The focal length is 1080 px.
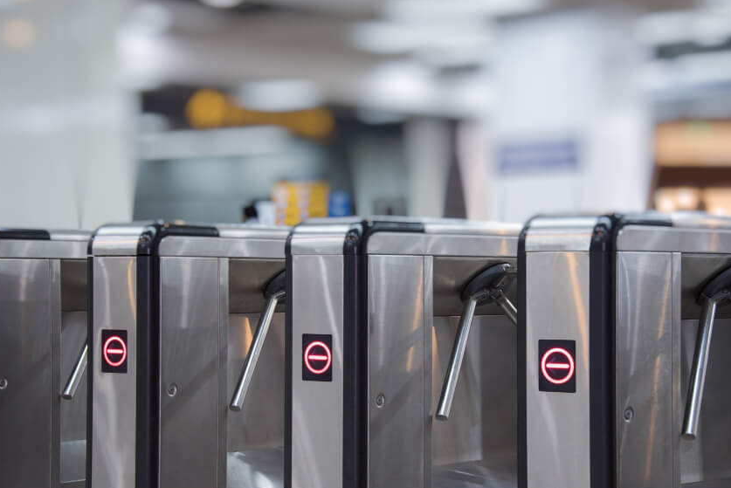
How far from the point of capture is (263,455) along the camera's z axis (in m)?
4.03

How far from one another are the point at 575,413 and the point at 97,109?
15.3 ft

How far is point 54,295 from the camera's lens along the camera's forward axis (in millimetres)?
4003

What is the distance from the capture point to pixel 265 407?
4130mm

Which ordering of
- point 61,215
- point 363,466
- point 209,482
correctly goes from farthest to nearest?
point 61,215 → point 209,482 → point 363,466

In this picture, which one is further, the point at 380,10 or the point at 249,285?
the point at 380,10

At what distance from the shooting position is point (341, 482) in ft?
9.91

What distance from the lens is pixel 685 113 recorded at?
18.1 ft

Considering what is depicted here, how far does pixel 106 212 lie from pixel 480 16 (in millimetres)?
2468

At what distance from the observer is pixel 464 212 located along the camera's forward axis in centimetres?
611

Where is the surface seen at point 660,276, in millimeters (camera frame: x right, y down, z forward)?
(714, 78, 2606)

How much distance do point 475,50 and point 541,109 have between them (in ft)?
1.78

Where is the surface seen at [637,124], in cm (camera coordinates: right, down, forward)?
(145, -64, 576)

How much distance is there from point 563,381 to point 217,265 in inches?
58.1

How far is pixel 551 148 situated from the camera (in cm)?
591

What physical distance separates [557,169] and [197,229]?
2.90 m

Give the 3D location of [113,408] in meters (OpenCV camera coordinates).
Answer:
(-0.81, 0.53, 3.45)

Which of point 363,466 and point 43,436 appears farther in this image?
point 43,436

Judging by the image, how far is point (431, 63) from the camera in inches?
250

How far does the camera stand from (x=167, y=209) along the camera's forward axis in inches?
263

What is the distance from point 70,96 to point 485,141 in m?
2.42

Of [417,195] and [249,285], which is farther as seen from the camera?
[417,195]

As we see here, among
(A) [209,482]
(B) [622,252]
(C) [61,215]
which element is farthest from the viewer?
(C) [61,215]
